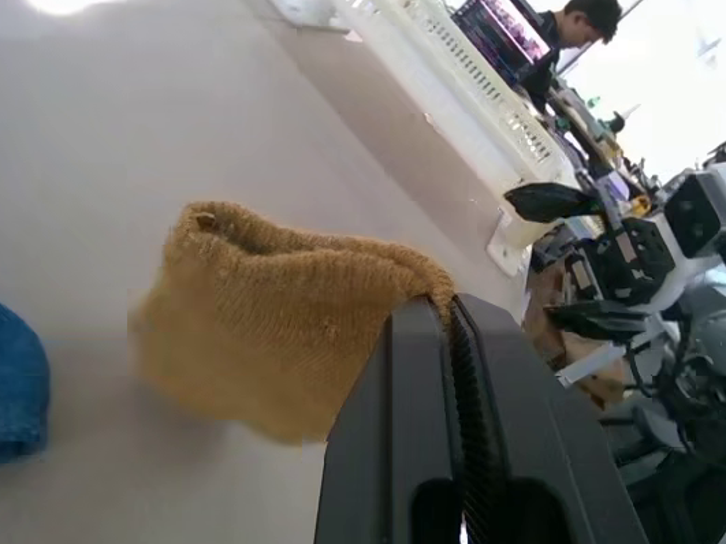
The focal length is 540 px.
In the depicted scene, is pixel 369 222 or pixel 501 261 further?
pixel 501 261

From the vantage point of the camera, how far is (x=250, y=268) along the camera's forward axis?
0.118m

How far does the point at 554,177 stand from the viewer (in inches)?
21.06

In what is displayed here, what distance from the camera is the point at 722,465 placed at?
368 millimetres

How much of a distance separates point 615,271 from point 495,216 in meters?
0.304

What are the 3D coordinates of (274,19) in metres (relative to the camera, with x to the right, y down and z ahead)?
(-0.090, -0.256, 0.547)

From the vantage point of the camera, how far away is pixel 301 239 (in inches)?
4.93

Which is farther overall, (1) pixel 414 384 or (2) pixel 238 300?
(2) pixel 238 300

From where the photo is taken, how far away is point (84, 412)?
0.195 metres

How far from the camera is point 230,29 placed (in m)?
0.465

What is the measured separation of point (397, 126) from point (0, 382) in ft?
1.641

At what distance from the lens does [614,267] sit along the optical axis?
36.0 cm

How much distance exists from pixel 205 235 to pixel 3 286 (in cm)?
12.4

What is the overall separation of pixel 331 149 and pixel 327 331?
36.4 centimetres

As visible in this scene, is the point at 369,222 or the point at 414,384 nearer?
the point at 414,384

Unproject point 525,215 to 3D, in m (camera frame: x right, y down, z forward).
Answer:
(0.114, -0.040, 0.370)

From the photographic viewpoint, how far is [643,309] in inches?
14.02

